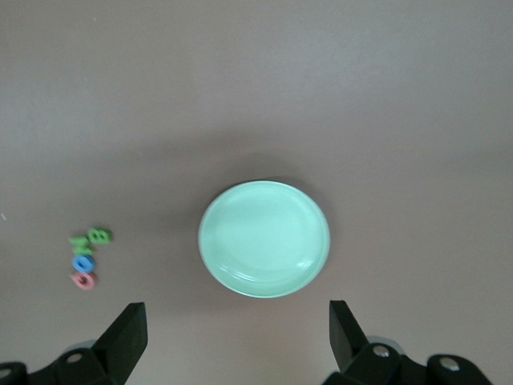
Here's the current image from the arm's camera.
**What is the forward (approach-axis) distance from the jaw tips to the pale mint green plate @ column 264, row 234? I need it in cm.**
33.1 cm from the fingertips.

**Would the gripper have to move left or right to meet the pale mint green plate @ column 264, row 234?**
That's right.

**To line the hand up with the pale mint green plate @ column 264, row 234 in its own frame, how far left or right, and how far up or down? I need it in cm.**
Move 2.4 cm to the right and 4.4 cm down.

